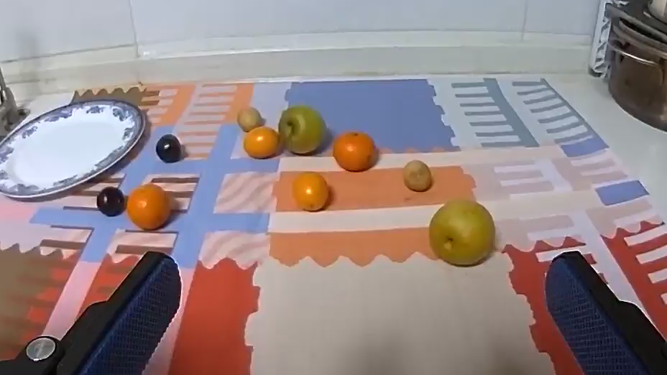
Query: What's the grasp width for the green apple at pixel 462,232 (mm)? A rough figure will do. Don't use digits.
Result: Forty-eight millimetres
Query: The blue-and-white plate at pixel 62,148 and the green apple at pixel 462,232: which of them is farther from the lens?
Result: The blue-and-white plate
